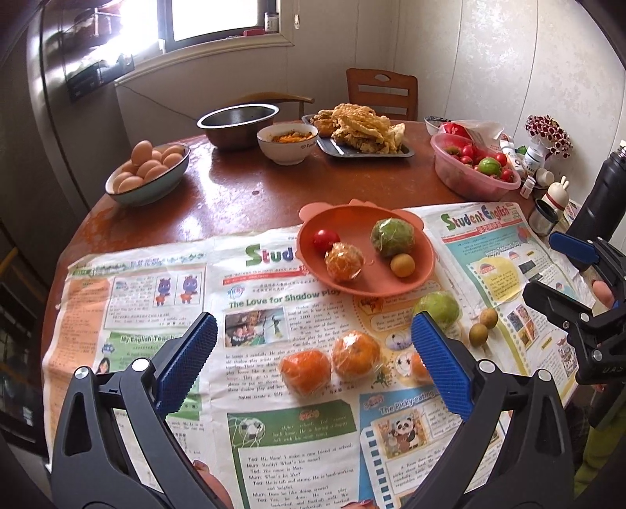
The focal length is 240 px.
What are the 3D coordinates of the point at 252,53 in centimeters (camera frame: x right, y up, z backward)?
(-29.1, 95.0, -85.4)

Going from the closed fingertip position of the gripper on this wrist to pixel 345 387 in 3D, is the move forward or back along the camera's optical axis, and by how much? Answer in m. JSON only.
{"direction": "forward", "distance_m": 0.051}

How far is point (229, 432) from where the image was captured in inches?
5.84

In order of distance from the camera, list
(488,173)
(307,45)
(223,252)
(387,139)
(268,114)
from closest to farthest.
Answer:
(223,252) → (488,173) → (387,139) → (268,114) → (307,45)

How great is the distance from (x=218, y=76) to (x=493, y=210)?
1.223 m

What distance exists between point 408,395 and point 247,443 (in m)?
0.143

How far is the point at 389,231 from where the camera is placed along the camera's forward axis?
0.256 metres

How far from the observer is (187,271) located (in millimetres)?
258

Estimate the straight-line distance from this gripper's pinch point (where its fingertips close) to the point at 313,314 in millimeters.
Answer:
102

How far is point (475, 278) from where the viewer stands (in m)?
0.259

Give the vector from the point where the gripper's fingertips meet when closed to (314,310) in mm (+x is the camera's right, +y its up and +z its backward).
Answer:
(2, -23, -100)

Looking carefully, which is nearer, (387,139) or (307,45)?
(387,139)

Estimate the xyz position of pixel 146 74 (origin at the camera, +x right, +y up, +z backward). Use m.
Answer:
(-0.783, 0.831, -0.699)

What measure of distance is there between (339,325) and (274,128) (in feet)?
1.315

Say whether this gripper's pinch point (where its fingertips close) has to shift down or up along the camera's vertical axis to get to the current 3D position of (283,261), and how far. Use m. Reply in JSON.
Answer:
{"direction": "up", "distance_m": 0.022}

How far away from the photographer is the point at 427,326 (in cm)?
9.6

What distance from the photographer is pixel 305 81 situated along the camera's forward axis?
105.2 centimetres

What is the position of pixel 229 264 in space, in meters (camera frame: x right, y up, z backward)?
(-0.095, -0.016, -0.264)

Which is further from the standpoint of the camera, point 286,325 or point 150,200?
point 150,200

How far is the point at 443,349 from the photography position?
0.078 metres

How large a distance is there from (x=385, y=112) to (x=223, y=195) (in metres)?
1.128

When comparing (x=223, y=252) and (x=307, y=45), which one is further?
(x=307, y=45)

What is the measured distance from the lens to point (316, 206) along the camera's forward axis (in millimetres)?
303

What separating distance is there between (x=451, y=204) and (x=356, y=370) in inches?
12.39

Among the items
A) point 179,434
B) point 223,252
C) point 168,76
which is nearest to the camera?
point 179,434

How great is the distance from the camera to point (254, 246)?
281 millimetres

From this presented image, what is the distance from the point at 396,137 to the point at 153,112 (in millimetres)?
1127
